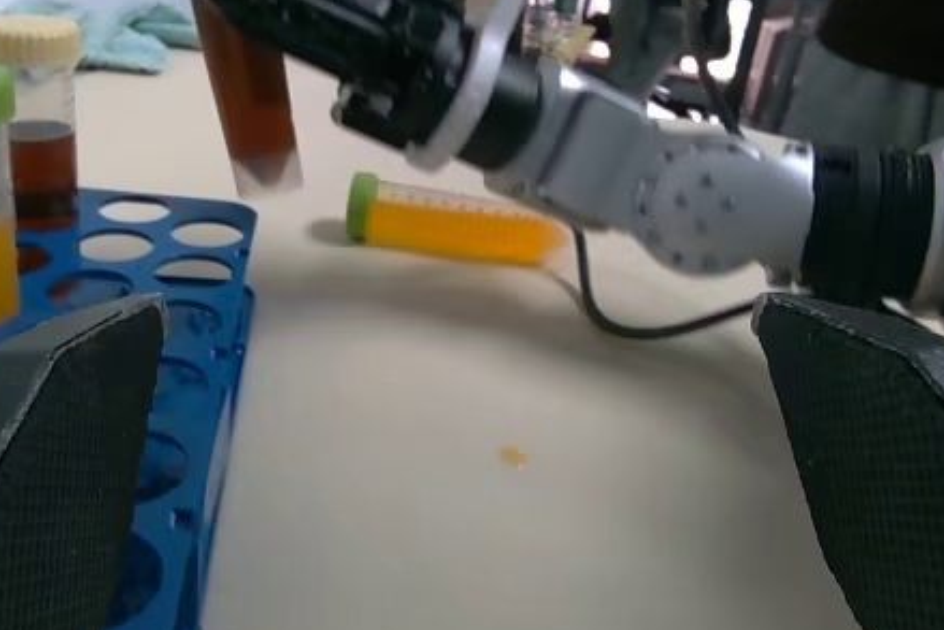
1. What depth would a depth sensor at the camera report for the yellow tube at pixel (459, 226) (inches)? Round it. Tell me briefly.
It's roughly 16 in from the lens.
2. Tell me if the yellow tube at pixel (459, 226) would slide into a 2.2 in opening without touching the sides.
Yes.
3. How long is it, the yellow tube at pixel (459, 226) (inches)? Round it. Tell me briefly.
I'd say 4 in.
